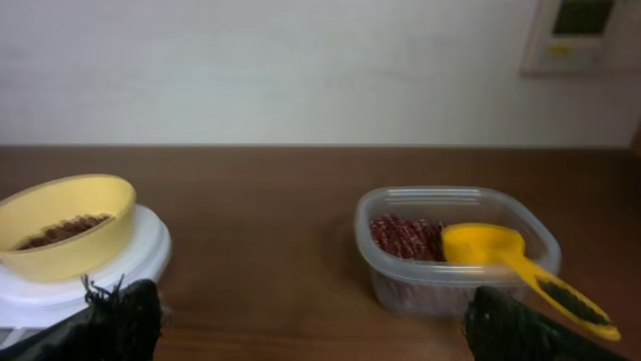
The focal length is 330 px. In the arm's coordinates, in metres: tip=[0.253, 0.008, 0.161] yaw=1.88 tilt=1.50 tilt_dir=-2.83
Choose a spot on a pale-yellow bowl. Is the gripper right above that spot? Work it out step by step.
Pale-yellow bowl: at (92, 195)
Spot straight below the gripper: below the image
Offset right in the image ≈ -0.246 m
Offset up in the image ≈ 0.227 m
Image right, in the arm's axes = (cos(yaw), sin(yaw)) = (cos(1.88), sin(1.88)) = (-0.304, 0.953)
Image up, in the arm's axes = (-sin(yaw), cos(yaw)) = (-0.953, -0.304)
Move = offset right × image right + offset up × image up = -0.246 × (-0.304, 0.953) + 0.227 × (-0.953, -0.304) = (-0.142, -0.303) m
New position = tip + move = (0.253, 0.008) + (-0.142, -0.303) = (0.111, -0.295) m
Length of the move = √((-0.142)² + (-0.303)²) = 0.335 m
Lined up (within 0.02 m)? 0.335 ≥ 0.02, so no
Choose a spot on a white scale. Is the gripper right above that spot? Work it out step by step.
White scale: at (36, 304)
Spot straight below the gripper: below the image
Offset right in the image ≈ -0.237 m
Offset up in the image ≈ 0.116 m
Image right, in the arm's axes = (cos(yaw), sin(yaw)) = (cos(1.88), sin(1.88)) = (-0.304, 0.953)
Image up, in the arm's axes = (-sin(yaw), cos(yaw)) = (-0.953, -0.304)
Move = offset right × image right + offset up × image up = -0.237 × (-0.304, 0.953) + 0.116 × (-0.953, -0.304) = (-0.039, -0.261) m
New position = tip + move = (0.253, 0.008) + (-0.039, -0.261) = (0.214, -0.253) m
Length of the move = √((-0.039)² + (-0.261)²) = 0.264 m
Lined up (within 0.02 m)? 0.264 ≥ 0.02, so no
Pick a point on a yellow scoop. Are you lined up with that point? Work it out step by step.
Yellow scoop: at (477, 250)
Spot straight below the gripper: below the image
Offset right in the image ≈ 0.127 m
Offset up in the image ≈ 0.141 m
Image right, in the arm's axes = (cos(yaw), sin(yaw)) = (cos(1.88), sin(1.88)) = (-0.304, 0.953)
Image up, in the arm's axes = (-sin(yaw), cos(yaw)) = (-0.953, -0.304)
Move = offset right × image right + offset up × image up = 0.127 × (-0.304, 0.953) + 0.141 × (-0.953, -0.304) = (-0.173, 0.078) m
New position = tip + move = (0.253, 0.008) + (-0.173, 0.078) = (0.080, 0.086) m
Length of the move = √((-0.173)² + 0.078²) = 0.190 m
Lined up (within 0.02 m)? 0.190 ≥ 0.02, so no
